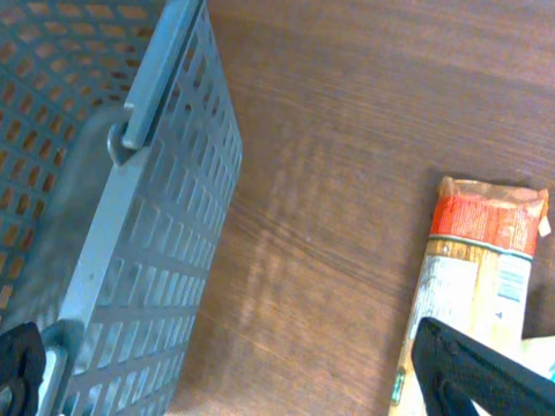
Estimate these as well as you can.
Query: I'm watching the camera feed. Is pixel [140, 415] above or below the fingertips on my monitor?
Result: Below.
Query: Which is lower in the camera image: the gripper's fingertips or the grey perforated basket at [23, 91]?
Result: The gripper's fingertips.
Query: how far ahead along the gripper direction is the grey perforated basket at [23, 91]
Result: 0.337 meters.
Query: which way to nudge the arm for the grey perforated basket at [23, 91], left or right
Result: Left.
